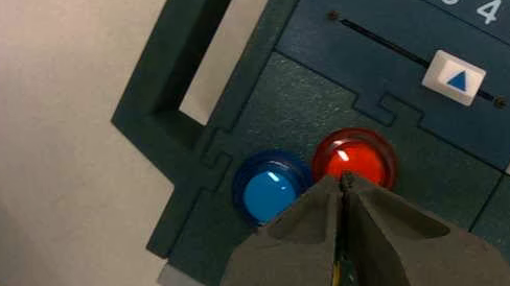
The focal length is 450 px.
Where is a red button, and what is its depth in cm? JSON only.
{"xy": [354, 151], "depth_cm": 16.7}
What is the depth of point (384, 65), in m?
0.169
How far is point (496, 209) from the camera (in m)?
0.169
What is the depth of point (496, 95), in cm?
16.5
